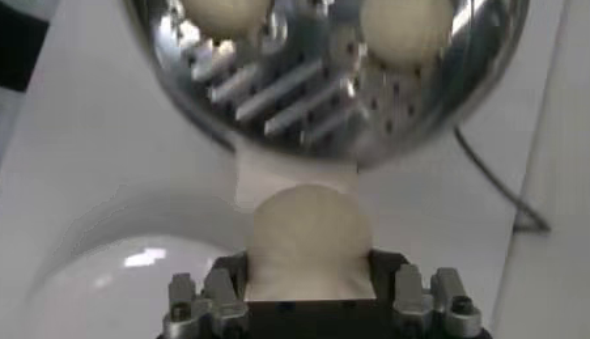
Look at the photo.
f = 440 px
Give me the difference in range between the spot at pixel (564, 39) and the spot at pixel (468, 317), the first being farther. In centimeters, please. Round it. Digits only.
40
Relative to the camera, is the spot at pixel (293, 271) farther off than the spot at pixel (43, 237)? (yes/no)
No
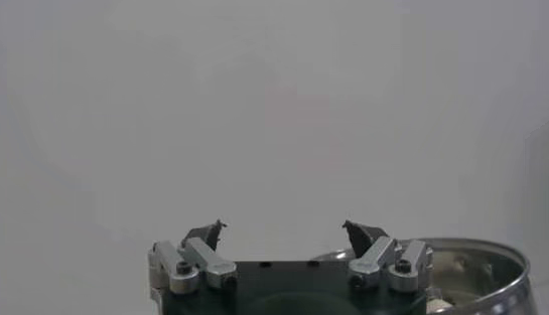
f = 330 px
Give me the difference in range between the spot at pixel (256, 8) and the spot at pixel (12, 126), the first being farther. In centimeters, please. Round it. Digits only.
11
Relative to the camera, is the spot at pixel (437, 50) farther off than the spot at pixel (22, 196)? (yes/no)
Yes
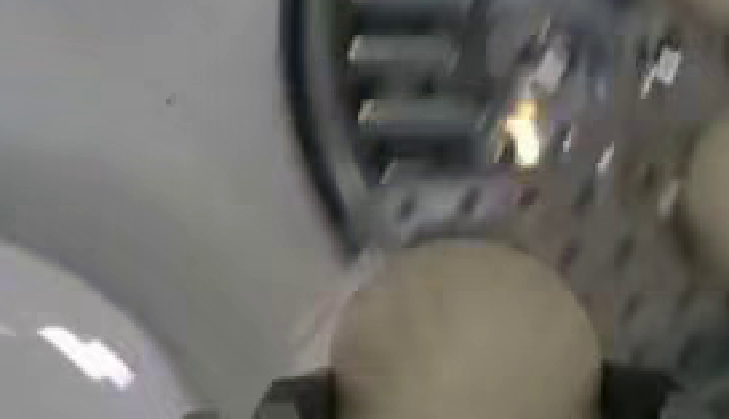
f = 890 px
Give me the difference in range between the spot at pixel (70, 398) and the spot at pixel (719, 20), the first being farther. In centimeters, please. Round it. Digits only.
10
Relative to the camera, is the spot at pixel (508, 324) farther off than the spot at pixel (636, 289)? (yes/no)
No
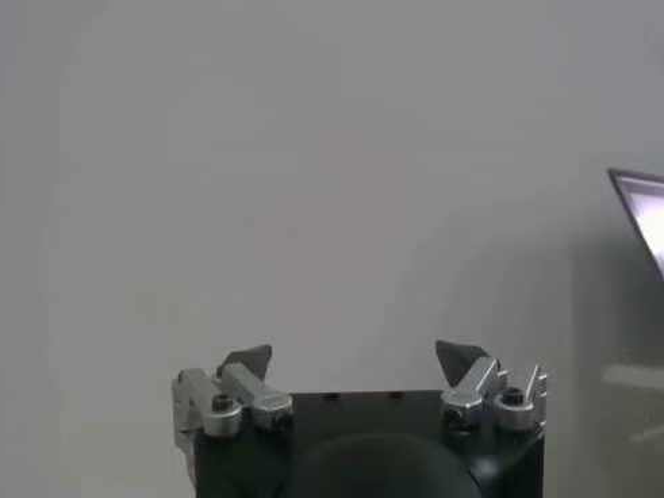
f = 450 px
Relative to the camera, is the spot at pixel (73, 217) farther off than the spot at pixel (468, 133)? (yes/no)
No
